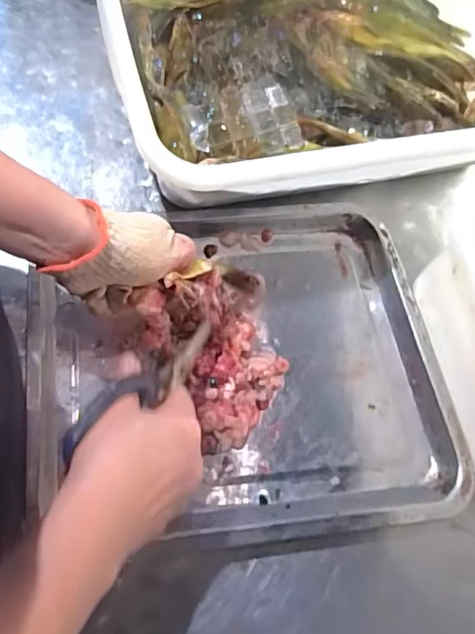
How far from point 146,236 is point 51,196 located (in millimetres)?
73

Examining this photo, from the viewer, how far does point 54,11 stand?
51.9cm

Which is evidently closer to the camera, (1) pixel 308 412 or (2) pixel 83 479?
(2) pixel 83 479

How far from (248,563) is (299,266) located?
238 mm

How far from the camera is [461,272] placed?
44.0 cm

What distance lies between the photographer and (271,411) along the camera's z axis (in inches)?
19.54

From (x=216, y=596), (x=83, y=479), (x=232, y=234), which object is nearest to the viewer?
(x=83, y=479)

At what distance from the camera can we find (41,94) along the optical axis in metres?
0.493

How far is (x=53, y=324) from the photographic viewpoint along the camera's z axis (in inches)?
17.96

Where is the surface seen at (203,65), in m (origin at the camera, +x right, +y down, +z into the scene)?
(-0.036, -0.276, 0.510)

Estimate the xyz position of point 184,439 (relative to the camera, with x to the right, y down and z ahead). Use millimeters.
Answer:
(-40, 66, 368)

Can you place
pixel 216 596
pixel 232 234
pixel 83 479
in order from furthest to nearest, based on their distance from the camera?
pixel 232 234 → pixel 216 596 → pixel 83 479

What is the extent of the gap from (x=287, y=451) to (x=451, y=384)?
14.1 cm

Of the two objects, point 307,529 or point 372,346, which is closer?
point 307,529

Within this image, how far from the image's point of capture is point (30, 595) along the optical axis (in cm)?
29.6

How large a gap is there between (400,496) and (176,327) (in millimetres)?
210

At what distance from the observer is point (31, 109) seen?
488 mm

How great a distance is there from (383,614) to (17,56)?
1.948ft

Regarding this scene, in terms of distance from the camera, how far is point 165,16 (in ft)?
1.656

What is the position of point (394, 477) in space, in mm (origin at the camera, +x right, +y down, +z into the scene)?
(113, 106, 507)

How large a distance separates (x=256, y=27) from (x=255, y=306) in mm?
317

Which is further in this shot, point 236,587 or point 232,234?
point 232,234

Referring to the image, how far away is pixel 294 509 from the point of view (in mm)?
474
